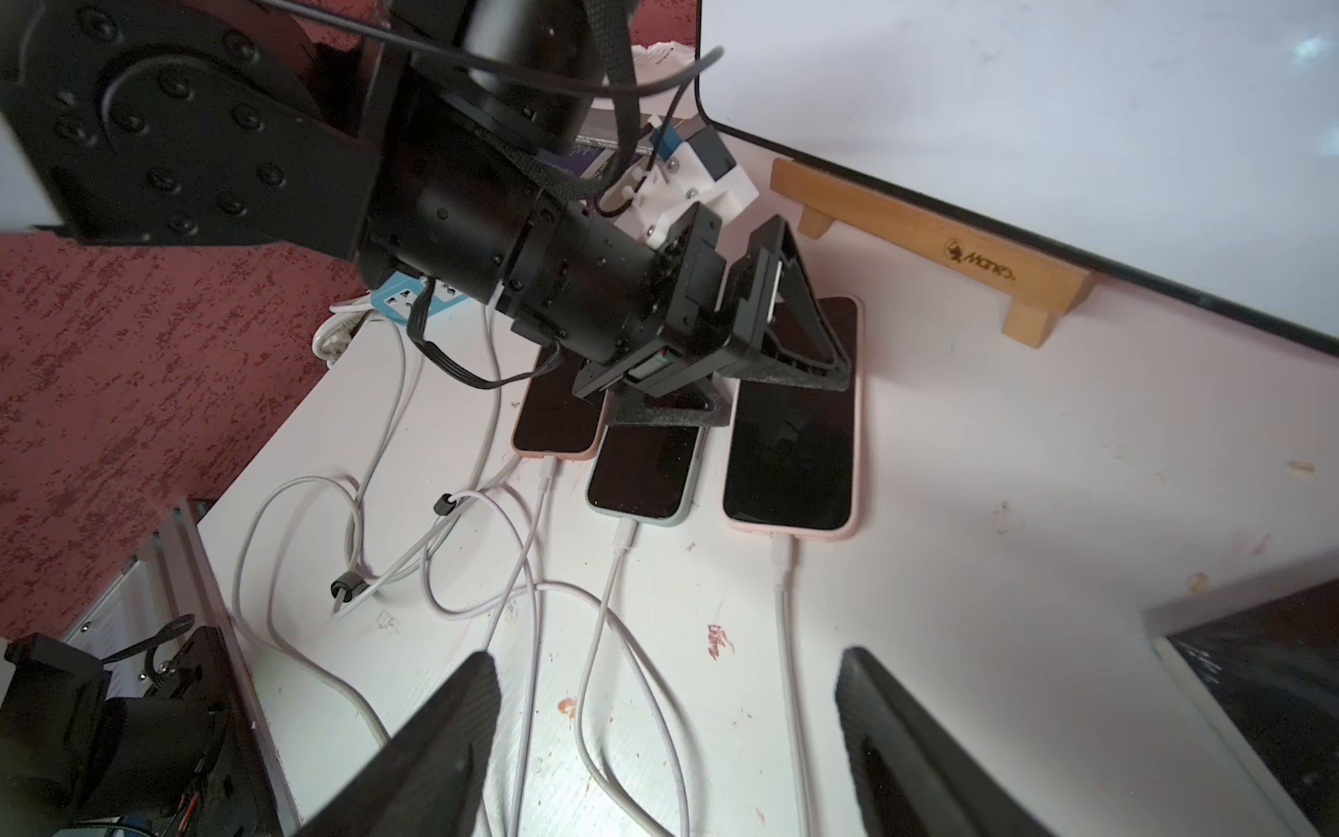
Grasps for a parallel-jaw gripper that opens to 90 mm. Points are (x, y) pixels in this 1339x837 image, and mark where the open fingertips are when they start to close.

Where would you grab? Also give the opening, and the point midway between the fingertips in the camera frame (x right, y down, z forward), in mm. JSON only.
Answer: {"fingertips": [[474, 472], [474, 543]], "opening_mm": 56, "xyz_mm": [-139, 65, 350]}

